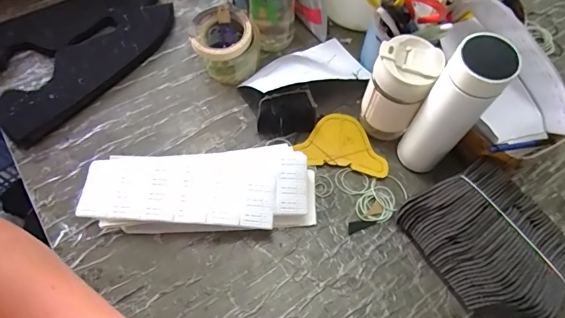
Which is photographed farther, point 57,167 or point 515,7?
point 515,7

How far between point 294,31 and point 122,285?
0.488 m

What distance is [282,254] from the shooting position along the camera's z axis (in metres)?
0.553

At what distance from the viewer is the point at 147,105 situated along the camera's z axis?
25.25 inches

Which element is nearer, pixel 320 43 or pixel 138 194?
pixel 138 194

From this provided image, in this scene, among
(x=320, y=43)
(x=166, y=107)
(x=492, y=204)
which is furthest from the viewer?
(x=320, y=43)

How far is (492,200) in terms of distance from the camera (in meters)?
0.504

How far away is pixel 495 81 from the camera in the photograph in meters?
0.408

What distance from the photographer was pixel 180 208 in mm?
528

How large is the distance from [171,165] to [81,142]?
0.541 feet

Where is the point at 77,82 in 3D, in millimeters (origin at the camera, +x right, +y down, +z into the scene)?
(-316, -119, 629)

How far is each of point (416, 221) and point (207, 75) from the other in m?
0.395

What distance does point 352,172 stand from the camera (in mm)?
602

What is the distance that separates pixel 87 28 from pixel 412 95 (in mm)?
546

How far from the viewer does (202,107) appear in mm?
645

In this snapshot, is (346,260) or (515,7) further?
(515,7)

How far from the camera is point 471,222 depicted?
474 mm

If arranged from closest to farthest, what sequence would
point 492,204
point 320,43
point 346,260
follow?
1. point 492,204
2. point 346,260
3. point 320,43

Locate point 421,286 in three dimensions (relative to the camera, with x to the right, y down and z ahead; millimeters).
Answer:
(183, 168, 537)

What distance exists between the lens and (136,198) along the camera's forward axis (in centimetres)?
53.0

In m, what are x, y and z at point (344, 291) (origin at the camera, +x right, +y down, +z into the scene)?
(0.081, 0.173, 0.532)

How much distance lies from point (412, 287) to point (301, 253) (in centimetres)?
15.2

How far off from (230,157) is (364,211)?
0.669 ft
